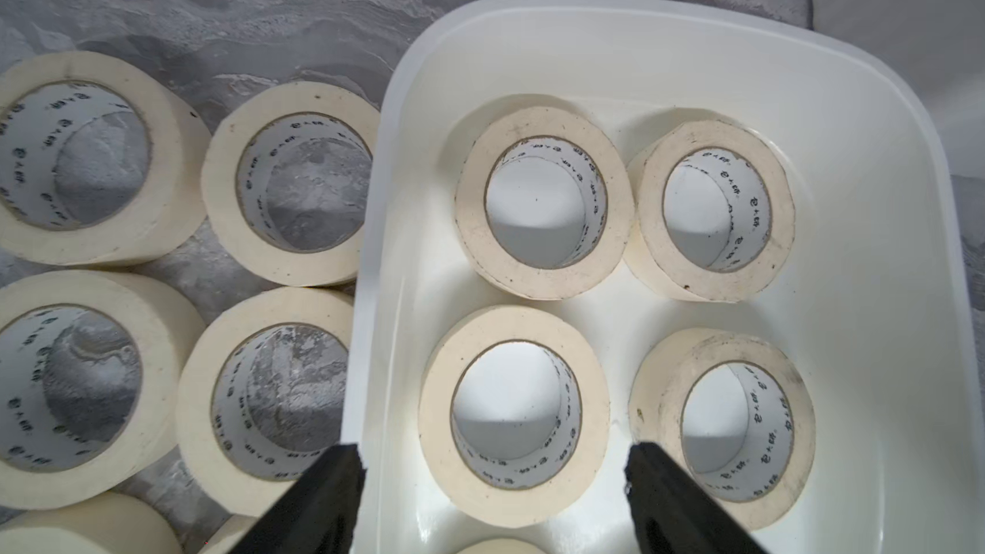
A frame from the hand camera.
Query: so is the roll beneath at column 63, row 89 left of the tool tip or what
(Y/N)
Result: Y
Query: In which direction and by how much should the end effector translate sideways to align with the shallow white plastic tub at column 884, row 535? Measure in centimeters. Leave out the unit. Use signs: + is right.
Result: 23.9
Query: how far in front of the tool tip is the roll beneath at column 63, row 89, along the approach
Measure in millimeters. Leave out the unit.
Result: 176
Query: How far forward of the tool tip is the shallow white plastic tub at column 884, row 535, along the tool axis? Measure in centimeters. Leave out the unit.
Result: 7.5
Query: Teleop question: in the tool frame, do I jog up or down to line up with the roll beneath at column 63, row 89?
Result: up
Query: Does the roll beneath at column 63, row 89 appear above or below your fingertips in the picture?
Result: above
